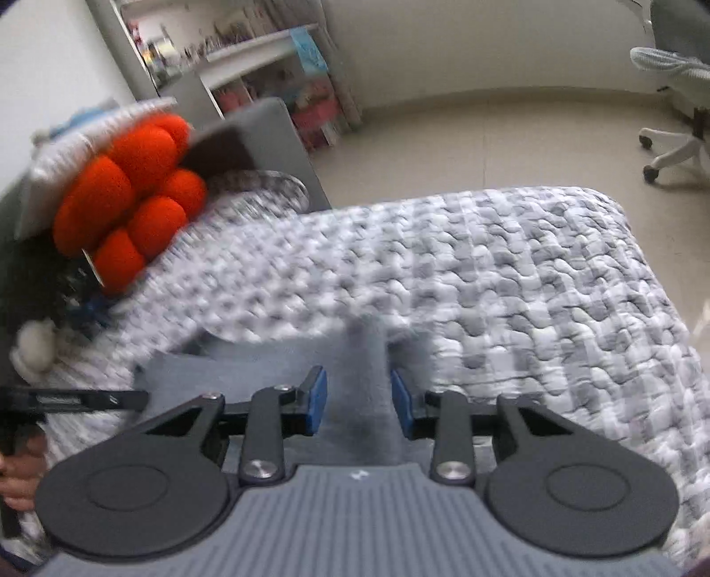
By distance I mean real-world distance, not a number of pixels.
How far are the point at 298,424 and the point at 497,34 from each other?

81.7 inches

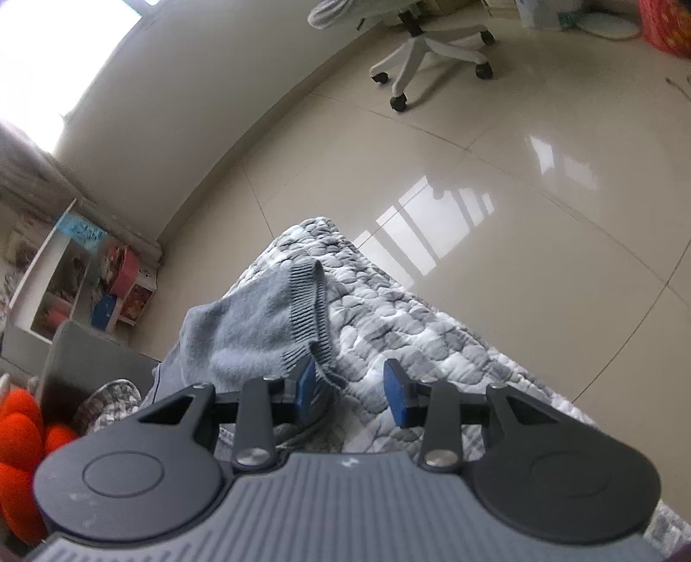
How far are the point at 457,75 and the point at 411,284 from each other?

34.5 inches

